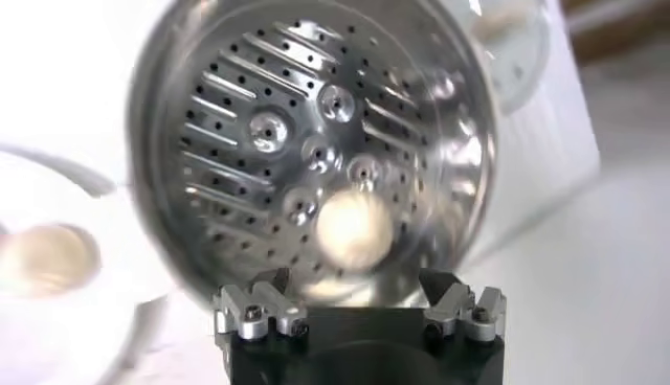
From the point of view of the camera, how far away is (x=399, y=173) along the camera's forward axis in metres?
0.40

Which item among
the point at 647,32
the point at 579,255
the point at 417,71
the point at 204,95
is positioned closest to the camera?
the point at 204,95

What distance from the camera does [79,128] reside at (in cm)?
41.0

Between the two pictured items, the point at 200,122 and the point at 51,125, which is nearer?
the point at 200,122

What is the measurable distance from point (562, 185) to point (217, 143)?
0.54m

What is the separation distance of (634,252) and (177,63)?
0.55m

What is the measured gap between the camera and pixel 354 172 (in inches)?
15.01

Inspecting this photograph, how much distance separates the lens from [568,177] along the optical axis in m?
0.57

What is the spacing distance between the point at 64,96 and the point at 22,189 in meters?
0.12

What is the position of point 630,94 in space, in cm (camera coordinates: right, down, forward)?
(59.7, -20.3, 69.5)

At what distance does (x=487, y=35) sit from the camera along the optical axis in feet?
2.00

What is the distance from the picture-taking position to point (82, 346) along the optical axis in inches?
16.29

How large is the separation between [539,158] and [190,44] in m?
0.65

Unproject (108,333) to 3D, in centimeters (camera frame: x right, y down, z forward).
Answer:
(-28.7, 17.3, 42.2)

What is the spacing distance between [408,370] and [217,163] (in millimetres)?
275

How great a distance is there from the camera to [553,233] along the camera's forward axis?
48.9cm

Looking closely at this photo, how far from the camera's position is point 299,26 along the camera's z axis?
1.175 ft

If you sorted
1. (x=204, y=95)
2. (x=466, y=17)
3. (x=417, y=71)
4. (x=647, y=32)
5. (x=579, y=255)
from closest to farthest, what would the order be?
(x=204, y=95) < (x=417, y=71) < (x=579, y=255) < (x=466, y=17) < (x=647, y=32)

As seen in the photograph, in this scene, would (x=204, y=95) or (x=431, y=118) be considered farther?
(x=431, y=118)

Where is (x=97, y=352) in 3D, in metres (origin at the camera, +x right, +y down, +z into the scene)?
(-0.298, 0.195, 0.419)

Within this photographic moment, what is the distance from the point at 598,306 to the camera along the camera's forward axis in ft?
1.30

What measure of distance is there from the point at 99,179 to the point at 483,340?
455 mm

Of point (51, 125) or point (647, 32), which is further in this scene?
point (647, 32)
